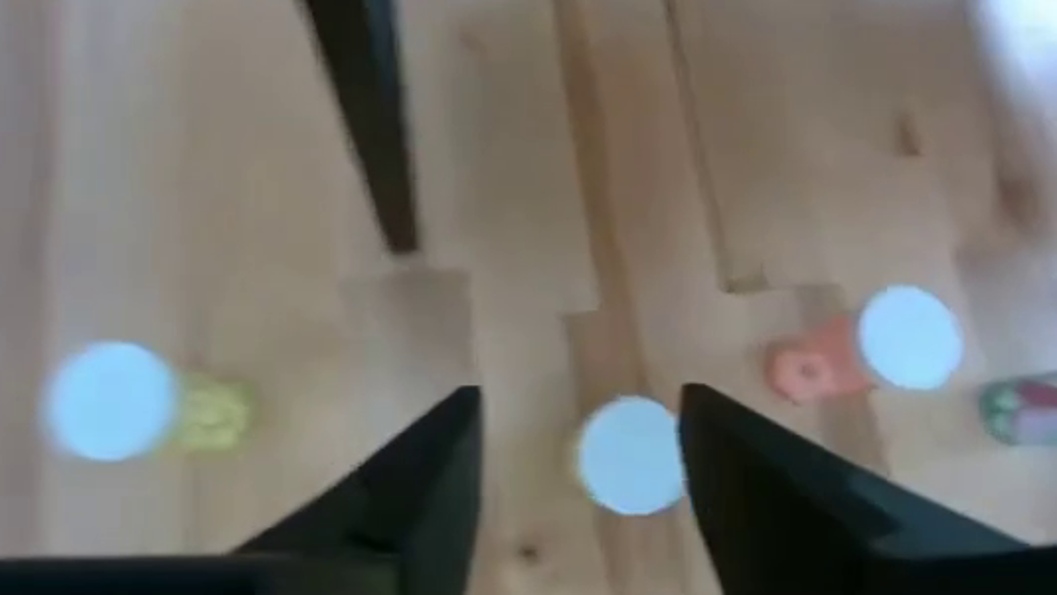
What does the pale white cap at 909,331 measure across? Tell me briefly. Approximately 2.6 centimetres.
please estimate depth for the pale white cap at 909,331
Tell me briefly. It's 15.6 centimetres away.
